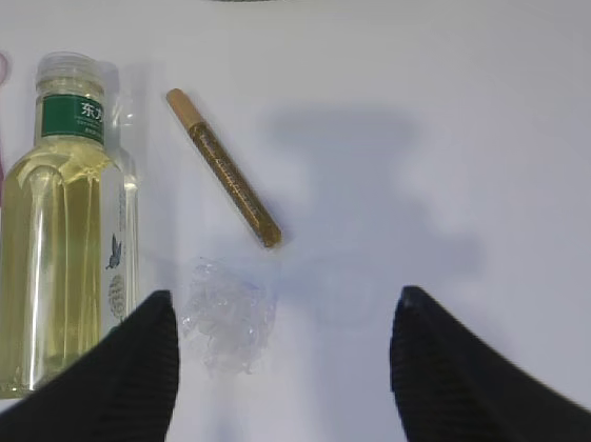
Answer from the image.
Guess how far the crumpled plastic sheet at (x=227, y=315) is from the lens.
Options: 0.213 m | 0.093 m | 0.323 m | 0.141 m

0.323 m

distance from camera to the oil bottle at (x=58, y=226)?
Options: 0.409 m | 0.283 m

0.283 m

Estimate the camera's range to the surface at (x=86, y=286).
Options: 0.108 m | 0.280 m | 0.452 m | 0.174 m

0.280 m

